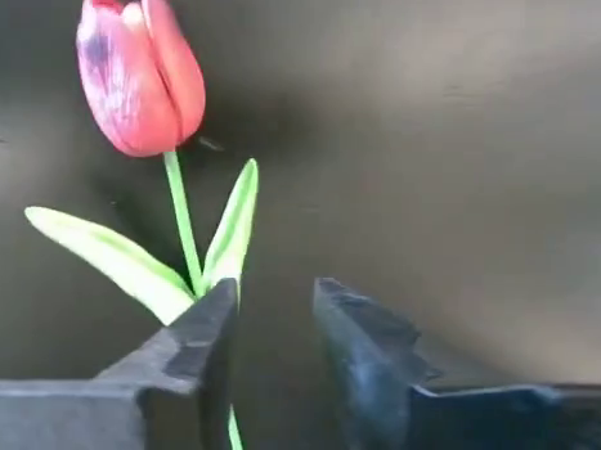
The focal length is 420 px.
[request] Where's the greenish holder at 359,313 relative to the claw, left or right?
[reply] Not in this picture.
[request] Do you see a dark red tulip anywhere?
[reply] Yes.
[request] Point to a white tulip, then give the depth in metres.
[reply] Not visible.
